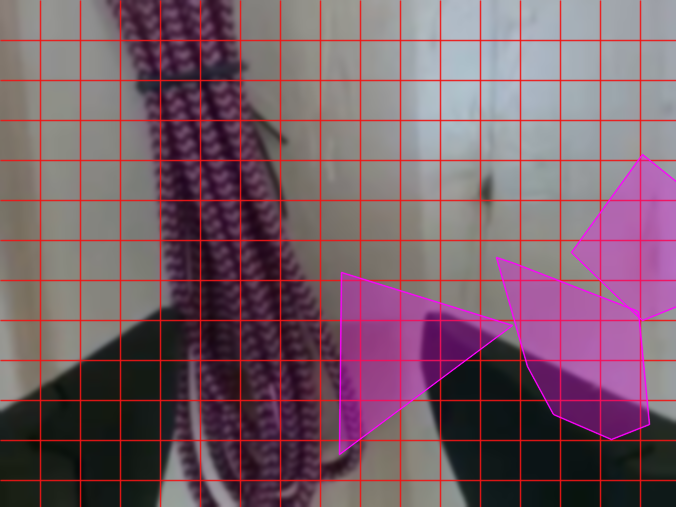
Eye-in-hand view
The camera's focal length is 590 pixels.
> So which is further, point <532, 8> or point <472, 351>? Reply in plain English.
Point <532, 8> sits farther back.
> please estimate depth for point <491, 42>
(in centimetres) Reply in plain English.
Maybe 11.5 centimetres.
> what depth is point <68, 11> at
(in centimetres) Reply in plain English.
Its depth is about 11.1 centimetres.
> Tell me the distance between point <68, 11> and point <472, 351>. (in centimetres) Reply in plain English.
They're about 9.8 centimetres apart.
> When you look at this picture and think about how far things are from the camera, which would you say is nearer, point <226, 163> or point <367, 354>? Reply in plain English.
Going with point <226, 163>.
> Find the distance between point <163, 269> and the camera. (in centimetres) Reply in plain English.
Maybe 12.3 centimetres.
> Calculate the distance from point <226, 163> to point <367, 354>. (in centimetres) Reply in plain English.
The distance is about 5.1 centimetres.
